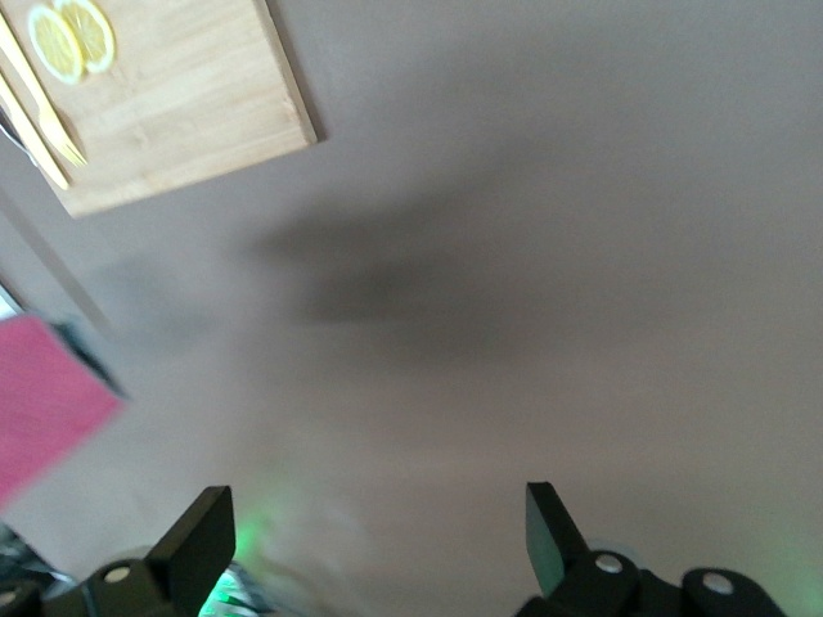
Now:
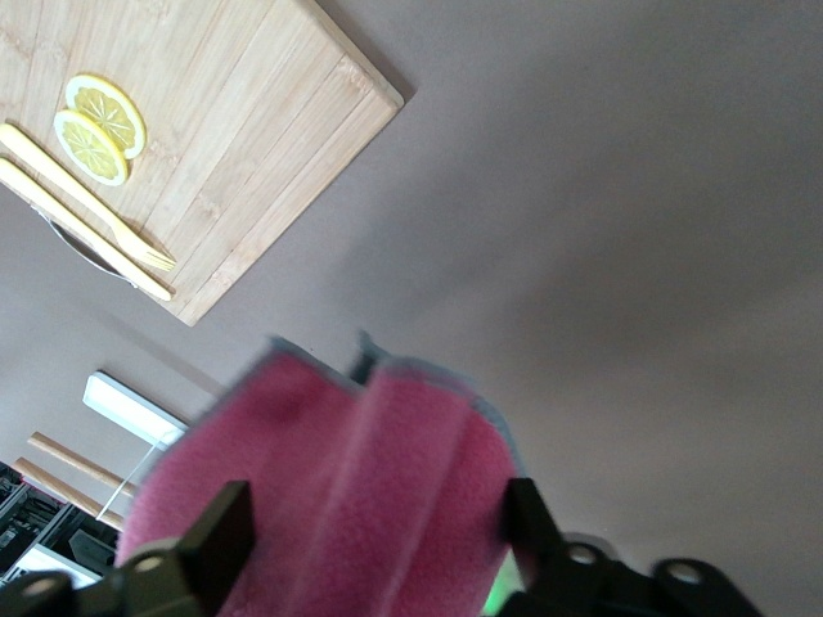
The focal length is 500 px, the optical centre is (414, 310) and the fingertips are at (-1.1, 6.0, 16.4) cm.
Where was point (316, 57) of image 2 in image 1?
[270, 87]
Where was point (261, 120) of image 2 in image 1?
[213, 102]
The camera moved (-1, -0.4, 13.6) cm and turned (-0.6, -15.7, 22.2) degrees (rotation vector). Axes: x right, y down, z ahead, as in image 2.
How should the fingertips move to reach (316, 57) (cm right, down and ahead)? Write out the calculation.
Match in image 1: (270, 87)
Lens distortion: small
Corrected for the turn = (270, 87) rotated by (0.6, 15.7, -22.2) degrees = (338, 136)
Disparity in y = 136 - 57 = 79 px
Pixels from centre = 136 - 310 = -174 px
Depth = (focal length * move down - pixels from centre * move ahead) / disparity = (500 * (-0.4) - (-174) * 13.6) / 79 = (-200 - (-2366.4)) / 79 = 2166.4 / 79 = 27.4 cm
Right of the camera ~ -5.4 cm
Down from the camera ~ -14.0 cm
From the fingertips = (right, down, depth) - fingertips = (-5.4, -14.0, 27.4) - (-1.1, 6.0, 16.4) = (-4.3, -20.0, 11.0) cm
Between the fingers? no
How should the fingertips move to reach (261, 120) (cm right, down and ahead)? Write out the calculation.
Match in image 1: (213, 102)
Lens distortion: small
Corrected for the turn = (213, 102) rotated by (0.6, 15.7, -22.2) degrees = (298, 173)
Disparity in y = 173 - 120 = 53 px
Pixels from centre = 173 - 310 = -137 px
Depth = (focal length * move down - pixels from centre * move ahead) / disparity = (500 * (-0.4) - (-137) * 13.6) / 53 = (-200 - (-1863.2)) / 53 = 1663.2 / 53 = 31.4 cm
Right of the camera ~ -9.7 cm
Down from the camera ~ -12.0 cm
From the fingertips = (right, down, depth) - fingertips = (-9.7, -12.0, 31.4) - (-1.1, 6.0, 16.4) = (-8.6, -18.0, 15.0) cm
Between the fingers? no
